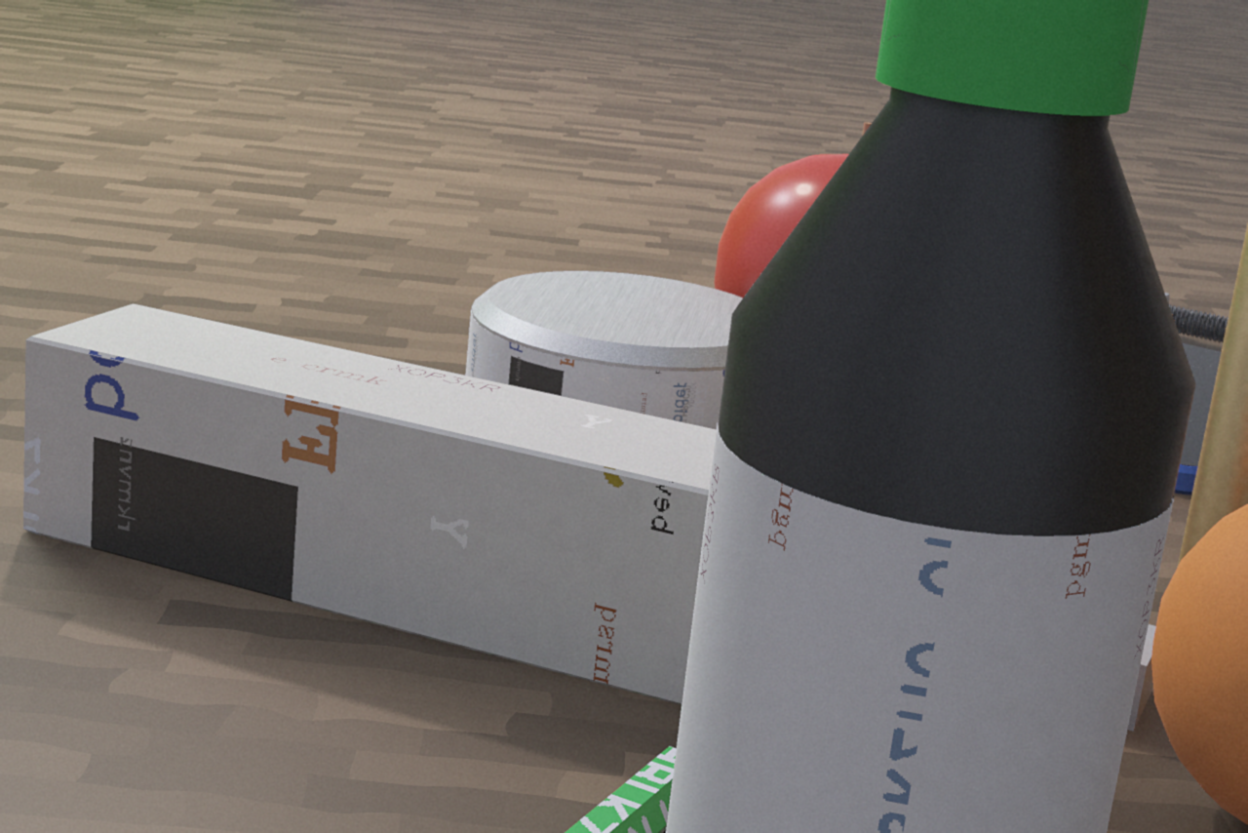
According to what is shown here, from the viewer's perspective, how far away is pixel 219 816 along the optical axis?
0.307m

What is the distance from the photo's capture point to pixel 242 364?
39.5 cm

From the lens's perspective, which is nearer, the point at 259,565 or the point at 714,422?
the point at 259,565

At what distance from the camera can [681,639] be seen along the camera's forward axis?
36.0 centimetres

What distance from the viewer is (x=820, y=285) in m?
0.223

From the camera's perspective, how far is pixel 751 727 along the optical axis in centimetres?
23.4

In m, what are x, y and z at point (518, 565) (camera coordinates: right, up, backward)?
(-0.020, -0.028, -0.368)

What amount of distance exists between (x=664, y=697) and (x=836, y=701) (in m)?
0.141

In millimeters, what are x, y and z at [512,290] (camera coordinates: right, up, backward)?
(-30, 34, -515)

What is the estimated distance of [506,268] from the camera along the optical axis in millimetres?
692

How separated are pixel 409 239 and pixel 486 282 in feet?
0.211

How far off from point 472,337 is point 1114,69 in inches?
11.88

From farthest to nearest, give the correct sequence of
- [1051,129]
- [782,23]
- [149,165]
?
[782,23] > [149,165] > [1051,129]

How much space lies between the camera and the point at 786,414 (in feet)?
0.732

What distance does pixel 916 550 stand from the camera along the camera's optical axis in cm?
21.7

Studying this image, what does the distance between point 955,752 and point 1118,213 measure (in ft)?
0.214

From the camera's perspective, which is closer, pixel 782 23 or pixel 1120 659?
pixel 1120 659
